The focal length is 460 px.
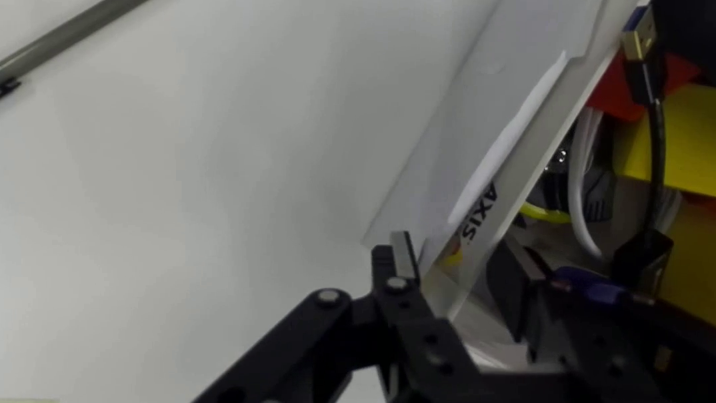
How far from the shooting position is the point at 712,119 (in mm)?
213

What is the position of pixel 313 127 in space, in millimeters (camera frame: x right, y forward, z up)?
(-22, 226, 36)

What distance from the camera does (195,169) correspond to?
0.216 meters

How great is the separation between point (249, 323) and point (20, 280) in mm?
106

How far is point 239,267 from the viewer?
23.3 centimetres

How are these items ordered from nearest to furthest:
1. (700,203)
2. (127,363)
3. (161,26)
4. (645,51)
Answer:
(645,51) → (161,26) → (127,363) → (700,203)

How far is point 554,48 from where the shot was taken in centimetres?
15.9

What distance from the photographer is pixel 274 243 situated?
0.234 m

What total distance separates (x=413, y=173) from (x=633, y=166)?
11.0 cm

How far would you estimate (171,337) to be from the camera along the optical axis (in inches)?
9.13

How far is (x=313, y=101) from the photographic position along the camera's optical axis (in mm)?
223

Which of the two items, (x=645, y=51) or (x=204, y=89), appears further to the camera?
(x=204, y=89)

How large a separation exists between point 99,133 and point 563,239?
245mm

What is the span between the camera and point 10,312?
209 mm

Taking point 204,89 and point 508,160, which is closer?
point 508,160

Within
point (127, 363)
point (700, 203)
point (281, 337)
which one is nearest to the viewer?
point (281, 337)

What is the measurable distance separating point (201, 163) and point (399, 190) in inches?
3.84

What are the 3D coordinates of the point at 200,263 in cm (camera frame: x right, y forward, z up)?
(-7.8, 22.7, -3.1)

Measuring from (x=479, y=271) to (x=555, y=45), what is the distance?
0.083 meters

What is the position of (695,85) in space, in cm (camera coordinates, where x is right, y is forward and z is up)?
(15.5, 20.9, 5.3)

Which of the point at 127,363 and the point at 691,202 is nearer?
the point at 127,363

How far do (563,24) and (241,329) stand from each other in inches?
8.00

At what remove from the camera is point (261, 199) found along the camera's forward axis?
227 mm
